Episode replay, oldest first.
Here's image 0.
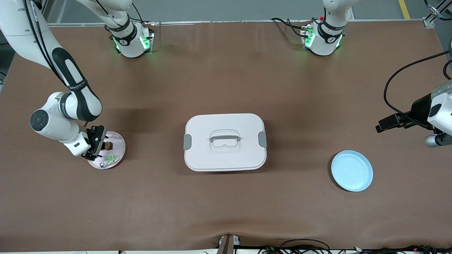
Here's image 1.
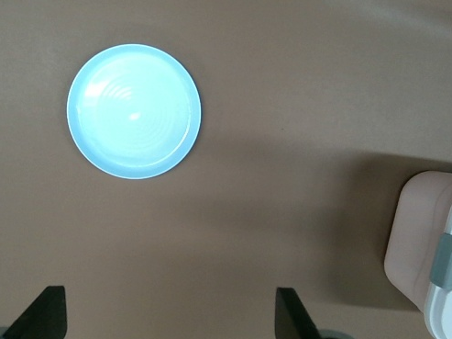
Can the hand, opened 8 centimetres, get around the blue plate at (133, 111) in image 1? No
